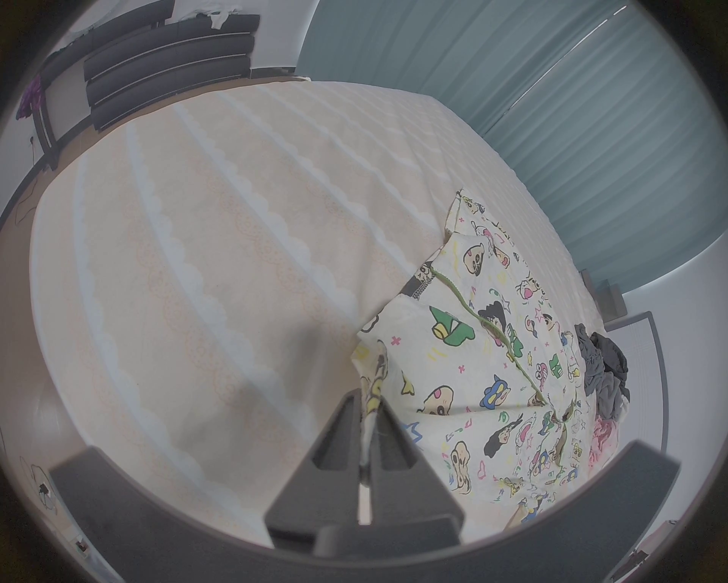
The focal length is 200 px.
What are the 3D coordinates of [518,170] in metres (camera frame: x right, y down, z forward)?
(1.001, -0.780, 0.932)

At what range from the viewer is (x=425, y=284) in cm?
17.9

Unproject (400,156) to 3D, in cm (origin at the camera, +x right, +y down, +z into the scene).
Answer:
(5.9, -21.2, 26.9)

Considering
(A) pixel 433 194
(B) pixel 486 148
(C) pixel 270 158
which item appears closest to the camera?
(C) pixel 270 158

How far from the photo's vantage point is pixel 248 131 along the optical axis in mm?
174

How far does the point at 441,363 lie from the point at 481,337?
0.061 meters

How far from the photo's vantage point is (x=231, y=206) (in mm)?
136

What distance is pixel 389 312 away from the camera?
0.133 meters

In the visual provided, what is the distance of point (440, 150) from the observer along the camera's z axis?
0.356 meters

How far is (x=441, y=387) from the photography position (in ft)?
0.427

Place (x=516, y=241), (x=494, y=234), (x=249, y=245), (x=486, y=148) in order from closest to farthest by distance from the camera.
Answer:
(x=249, y=245) < (x=494, y=234) < (x=516, y=241) < (x=486, y=148)

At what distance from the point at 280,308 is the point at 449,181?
13.42 inches

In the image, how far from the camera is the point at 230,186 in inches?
5.59

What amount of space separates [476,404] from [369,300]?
133mm

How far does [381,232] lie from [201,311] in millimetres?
165

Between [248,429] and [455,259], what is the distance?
0.230 m

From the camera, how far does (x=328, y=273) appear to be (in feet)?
0.494

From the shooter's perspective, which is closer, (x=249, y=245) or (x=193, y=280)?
(x=193, y=280)

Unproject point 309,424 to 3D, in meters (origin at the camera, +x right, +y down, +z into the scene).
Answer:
(-0.034, 0.084, 0.107)

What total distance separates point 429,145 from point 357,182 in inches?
10.90

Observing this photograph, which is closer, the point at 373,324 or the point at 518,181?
the point at 373,324

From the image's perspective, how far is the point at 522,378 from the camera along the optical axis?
0.187 meters

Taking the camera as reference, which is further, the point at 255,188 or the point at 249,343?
the point at 255,188
